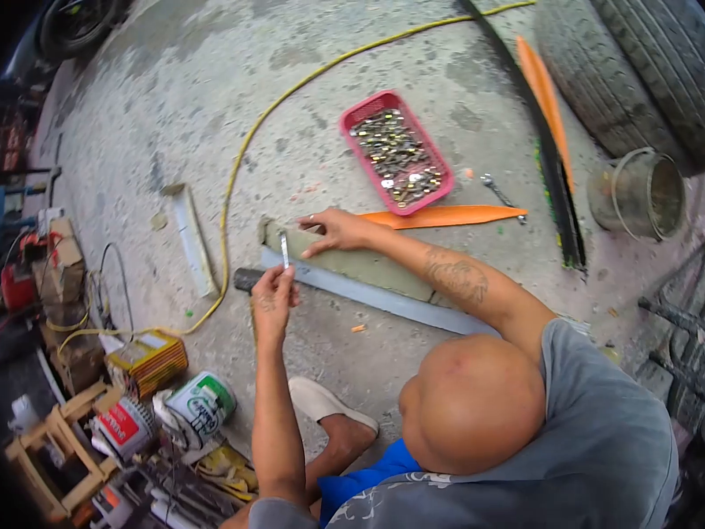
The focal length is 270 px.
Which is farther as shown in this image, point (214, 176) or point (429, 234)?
point (214, 176)

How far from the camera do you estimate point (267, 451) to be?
1.064 ft

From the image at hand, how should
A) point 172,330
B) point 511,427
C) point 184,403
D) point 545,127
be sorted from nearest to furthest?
point 511,427, point 545,127, point 184,403, point 172,330

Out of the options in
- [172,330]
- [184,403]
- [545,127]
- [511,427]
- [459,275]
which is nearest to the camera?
[511,427]

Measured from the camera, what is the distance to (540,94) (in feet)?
1.312

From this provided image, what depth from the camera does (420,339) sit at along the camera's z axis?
1.814 feet

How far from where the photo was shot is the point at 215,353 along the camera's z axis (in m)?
0.690

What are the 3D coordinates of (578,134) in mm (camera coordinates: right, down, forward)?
(502, -300, 397)

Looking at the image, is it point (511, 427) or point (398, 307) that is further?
point (398, 307)

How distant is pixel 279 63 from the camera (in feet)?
1.652

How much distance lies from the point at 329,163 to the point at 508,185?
0.372m

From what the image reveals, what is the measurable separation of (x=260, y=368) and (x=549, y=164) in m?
0.659

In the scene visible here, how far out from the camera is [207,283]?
0.605 m

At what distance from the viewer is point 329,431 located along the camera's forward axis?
0.546 m

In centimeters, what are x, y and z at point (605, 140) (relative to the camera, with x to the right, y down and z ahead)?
(54.2, -27.5, 34.4)

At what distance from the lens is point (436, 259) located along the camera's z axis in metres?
0.362

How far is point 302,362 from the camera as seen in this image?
626 mm

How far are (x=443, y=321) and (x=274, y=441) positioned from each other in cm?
36.8

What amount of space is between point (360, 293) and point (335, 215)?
0.537 ft

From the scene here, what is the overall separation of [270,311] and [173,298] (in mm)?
504

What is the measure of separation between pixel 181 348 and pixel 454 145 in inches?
36.04

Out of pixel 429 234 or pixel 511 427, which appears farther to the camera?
pixel 429 234

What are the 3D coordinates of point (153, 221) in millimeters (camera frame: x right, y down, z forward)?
(-618, -128, 661)
